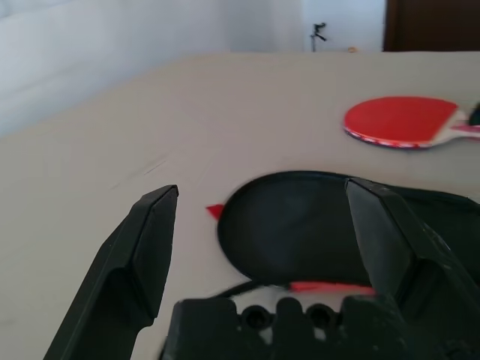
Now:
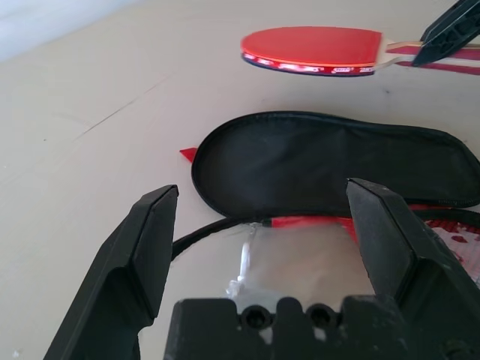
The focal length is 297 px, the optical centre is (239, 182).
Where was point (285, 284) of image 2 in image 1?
hidden
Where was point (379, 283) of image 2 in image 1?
on the gripper
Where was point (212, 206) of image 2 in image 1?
[235, 267]
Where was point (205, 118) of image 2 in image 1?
[232, 175]
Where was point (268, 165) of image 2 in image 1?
[290, 226]
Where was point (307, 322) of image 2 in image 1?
on the gripper
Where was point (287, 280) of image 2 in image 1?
hidden
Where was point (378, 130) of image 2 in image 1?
[400, 195]
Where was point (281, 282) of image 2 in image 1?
hidden
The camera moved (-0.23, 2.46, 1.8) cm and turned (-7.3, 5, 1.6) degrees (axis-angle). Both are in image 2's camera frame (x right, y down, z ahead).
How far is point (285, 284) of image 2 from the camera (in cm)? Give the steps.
Match in image 1: hidden, so can't triangulate
Depth by eye: about 22.8 cm
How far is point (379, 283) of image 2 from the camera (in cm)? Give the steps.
Match in image 1: it moves with the camera, so can't triangulate
Depth by eye: about 9.0 cm
